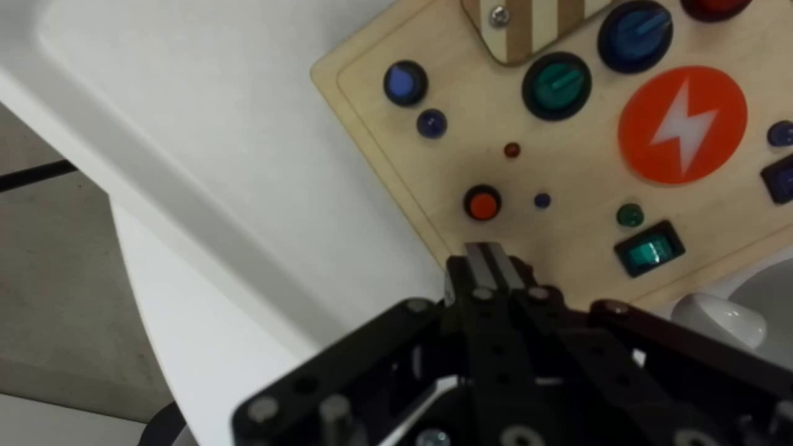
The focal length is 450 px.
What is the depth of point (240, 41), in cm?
19.4
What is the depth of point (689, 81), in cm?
14.7
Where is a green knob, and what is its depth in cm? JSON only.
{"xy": [557, 87], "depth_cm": 14.3}
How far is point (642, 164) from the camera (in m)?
0.16
